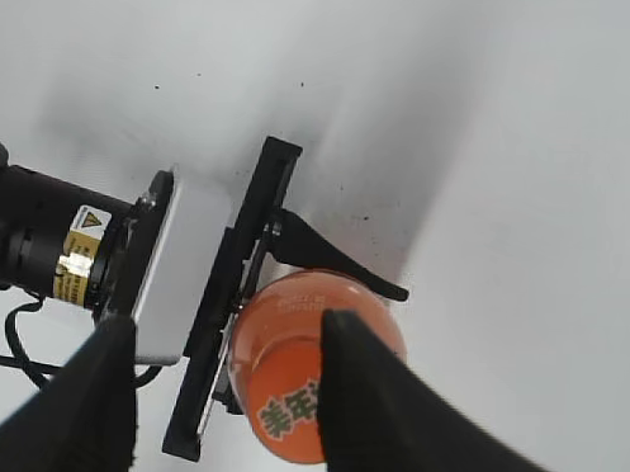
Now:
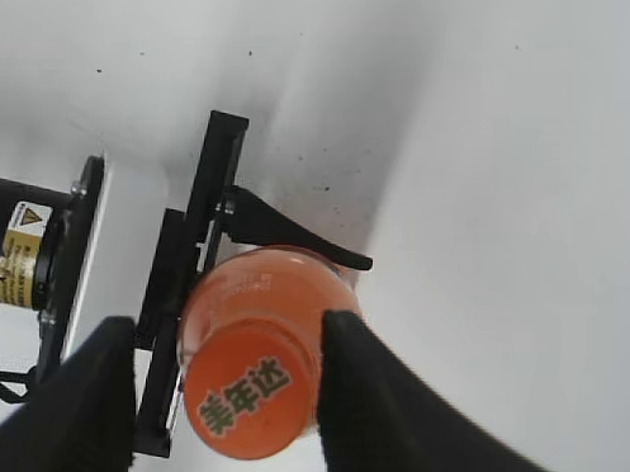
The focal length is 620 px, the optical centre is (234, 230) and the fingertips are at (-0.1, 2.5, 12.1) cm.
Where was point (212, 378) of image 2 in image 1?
[272, 386]
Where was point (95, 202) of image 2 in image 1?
[163, 214]
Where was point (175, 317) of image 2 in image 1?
[219, 328]
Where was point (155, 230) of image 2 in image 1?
[215, 245]
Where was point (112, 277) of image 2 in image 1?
[171, 284]
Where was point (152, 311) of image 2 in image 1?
[202, 320]
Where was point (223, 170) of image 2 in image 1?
[273, 193]
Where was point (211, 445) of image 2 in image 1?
[268, 447]
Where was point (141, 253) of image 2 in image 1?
[200, 265]
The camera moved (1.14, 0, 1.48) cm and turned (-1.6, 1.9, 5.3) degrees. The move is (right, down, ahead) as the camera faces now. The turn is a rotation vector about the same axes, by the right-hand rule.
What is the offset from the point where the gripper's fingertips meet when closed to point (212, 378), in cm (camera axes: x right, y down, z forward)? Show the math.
Match in image 1: (272, 386)
Lens distortion: small
Without the rotation = (272, 386) rotated by (1.6, -1.9, -5.3) degrees = (265, 364)
Parallax in x = 265 − 212 = 53 px
Pixels from centre = 265 − 234 = 31 px
Depth = (focal length × move right − pixels from centre × move ahead) ÷ parallax = (620 × 1.14 − 31 × 1.48) ÷ 53 = (706.8 − 45.88) ÷ 53 = 660.92 ÷ 53 = 12.5 cm
Right of the camera = (x − centre x) × depth ÷ focal length = (212 − 234) × 12.5 ÷ 620 = -0.4 cm
Down from the camera = (y − centre y) × depth ÷ focal length = (378 − 230) × 12.5 ÷ 620 = 3.0 cm
From the fingertips = (right, down, depth) − fingertips = (-0.4, 3.0, 12.5) − (-0.1, 2.5, 12.1) = (-0.3, 0.5, 0.4) cm
Between the fingers? yes
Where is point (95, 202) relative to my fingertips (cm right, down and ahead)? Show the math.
Match in image 1: (163, 214)
Lens distortion: small
Without the rotation = (163, 214) rotated by (1.6, -1.9, -5.3) degrees = (140, 204)
Parallax in x = 140 − 95 = 45 px
Pixels from centre = 140 − 234 = -94 px
Depth = (focal length × move right − pixels from centre × move ahead) ÷ parallax = (620 × 1.14 − (-94) × 1.48) ÷ 45 = (706.8 − (-139.12)) ÷ 45 = 845.92 ÷ 45 = 18.8 cm
Right of the camera = (x − centre x) × depth ÷ focal length = (95 − 234) × 18.8 ÷ 620 = -4.2 cm
Down from the camera = (y − centre y) × depth ÷ focal length = (202 − 230) × 18.8 ÷ 620 = -0.8 cm
From the fingertips = (right, down, depth) − fingertips = (-4.2, -0.8, 18.8) − (-0.1, 2.5, 12.1) = (-4.1, -3.3, 6.7) cm
Between the fingers? no
